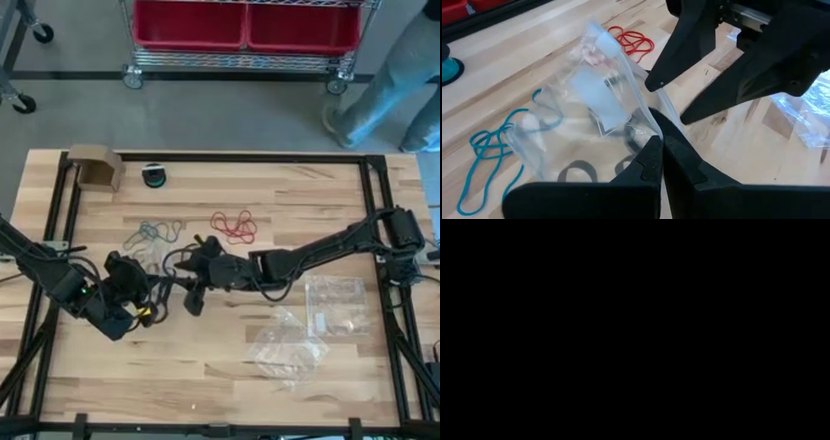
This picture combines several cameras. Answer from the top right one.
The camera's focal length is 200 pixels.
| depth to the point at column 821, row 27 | 88 millimeters. |
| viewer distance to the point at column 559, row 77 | 319 millimeters. |
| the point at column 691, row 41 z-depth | 136 millimeters. |
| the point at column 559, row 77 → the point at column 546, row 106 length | 60 millimeters. |
